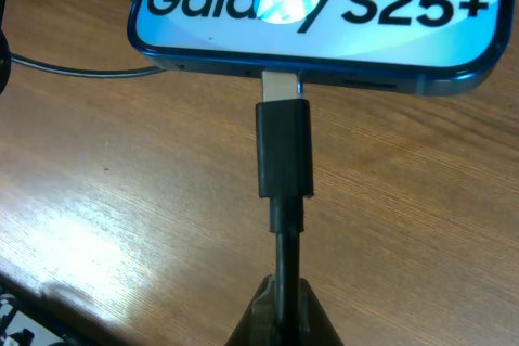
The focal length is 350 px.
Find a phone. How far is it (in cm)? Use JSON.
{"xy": [397, 30], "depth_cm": 6.2}
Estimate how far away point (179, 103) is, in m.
0.378
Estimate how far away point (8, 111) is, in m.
0.436
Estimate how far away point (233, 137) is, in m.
0.359
